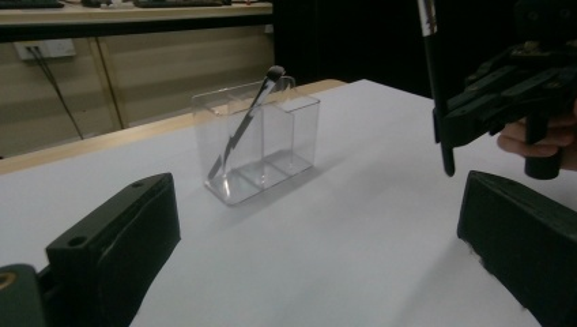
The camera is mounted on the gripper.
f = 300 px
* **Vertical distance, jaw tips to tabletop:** 13.2 centimeters
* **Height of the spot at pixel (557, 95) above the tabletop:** 14.5 centimeters
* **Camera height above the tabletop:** 19.7 centimeters
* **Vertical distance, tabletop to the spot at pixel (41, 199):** 0.0 centimeters
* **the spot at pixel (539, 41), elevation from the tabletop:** 16.7 centimeters
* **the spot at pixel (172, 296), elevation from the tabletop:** 0.0 centimeters
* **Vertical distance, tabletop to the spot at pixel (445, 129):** 12.2 centimeters
